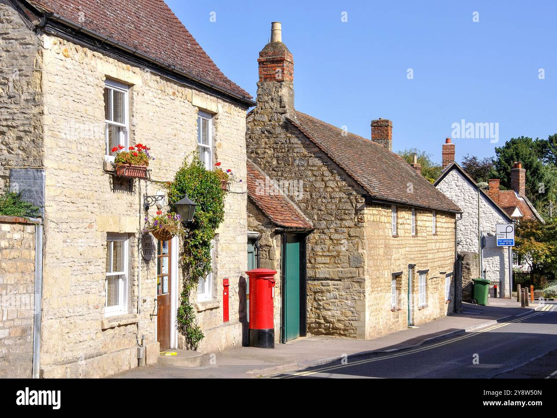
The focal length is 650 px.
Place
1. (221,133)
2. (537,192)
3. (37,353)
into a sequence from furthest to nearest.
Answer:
(537,192) > (221,133) > (37,353)

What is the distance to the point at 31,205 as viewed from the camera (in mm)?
10090

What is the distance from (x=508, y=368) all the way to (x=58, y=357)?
9.30m

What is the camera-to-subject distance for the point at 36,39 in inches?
403

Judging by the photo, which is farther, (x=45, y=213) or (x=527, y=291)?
(x=527, y=291)

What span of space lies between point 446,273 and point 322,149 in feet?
39.6

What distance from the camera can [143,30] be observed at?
45.2 feet

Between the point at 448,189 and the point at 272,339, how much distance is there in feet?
89.7

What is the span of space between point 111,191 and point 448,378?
23.8 feet

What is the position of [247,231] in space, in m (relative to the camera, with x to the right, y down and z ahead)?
(-0.83, 0.62, 17.74)

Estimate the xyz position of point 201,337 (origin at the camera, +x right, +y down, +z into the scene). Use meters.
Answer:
(-1.68, 2.82, 14.27)

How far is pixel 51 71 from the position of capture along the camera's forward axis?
1035cm

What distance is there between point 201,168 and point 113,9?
3.71 m

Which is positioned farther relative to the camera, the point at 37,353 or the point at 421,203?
the point at 421,203

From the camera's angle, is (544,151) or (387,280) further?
(544,151)

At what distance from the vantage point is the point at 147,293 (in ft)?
42.0

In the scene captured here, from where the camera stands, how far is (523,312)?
31988 millimetres

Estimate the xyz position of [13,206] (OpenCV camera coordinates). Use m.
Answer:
(-4.00, -0.04, 9.87)

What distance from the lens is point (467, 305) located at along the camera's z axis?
35146 mm

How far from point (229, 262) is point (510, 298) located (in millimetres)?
29432

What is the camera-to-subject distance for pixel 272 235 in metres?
17.9

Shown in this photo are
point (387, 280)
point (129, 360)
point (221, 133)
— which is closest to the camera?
point (129, 360)

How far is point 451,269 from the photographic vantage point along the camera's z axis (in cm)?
3023
